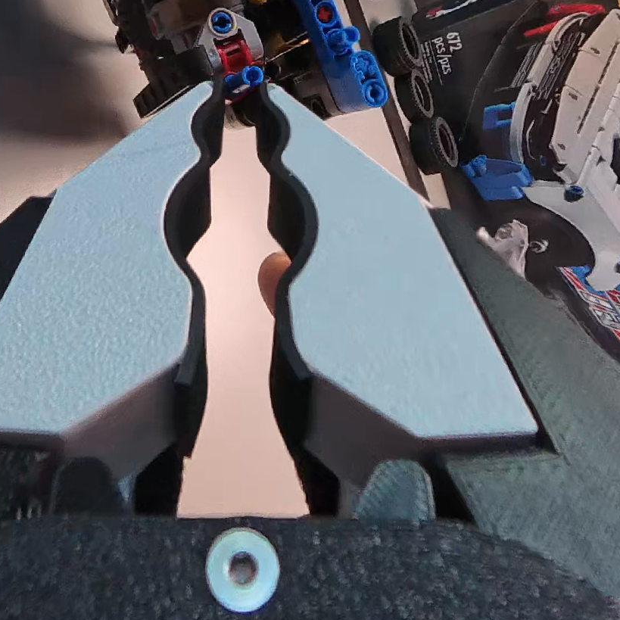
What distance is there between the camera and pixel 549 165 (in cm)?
46.9

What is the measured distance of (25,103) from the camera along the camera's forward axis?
179mm

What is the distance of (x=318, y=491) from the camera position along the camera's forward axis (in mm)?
288

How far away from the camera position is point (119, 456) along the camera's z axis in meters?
0.074

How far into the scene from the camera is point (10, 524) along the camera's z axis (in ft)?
0.187

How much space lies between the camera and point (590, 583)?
0.196ft

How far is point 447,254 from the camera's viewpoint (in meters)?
0.090

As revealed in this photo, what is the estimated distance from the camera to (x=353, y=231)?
9.1 centimetres

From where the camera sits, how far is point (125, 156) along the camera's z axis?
99 mm
